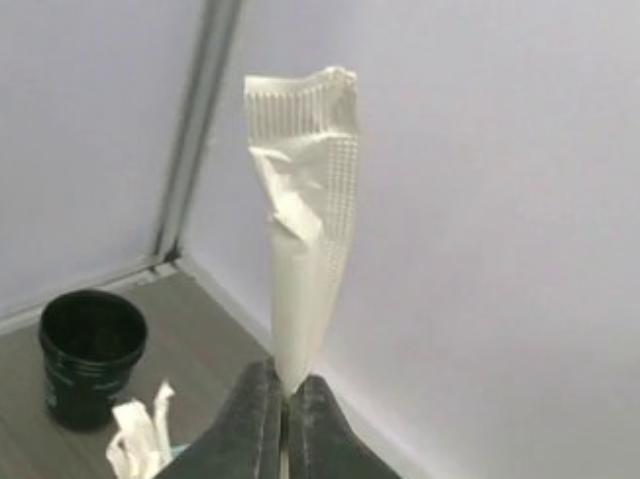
Query: Is the black cup more than 2 in wide, edge to edge?
Result: yes
Query: From the camera, how far is the black cup, in inches?
Result: Roughly 27.0 in from the viewpoint.
